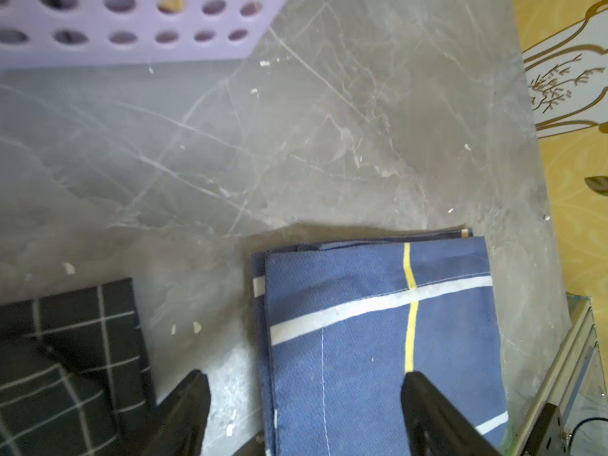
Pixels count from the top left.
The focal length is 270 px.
To be level with the folded blue pillowcase near column 372, row 325, the gripper must still advance six centimetres.
The lateral move that lines the hand up with the folded blue pillowcase near column 372, row 325 is four centimetres right.
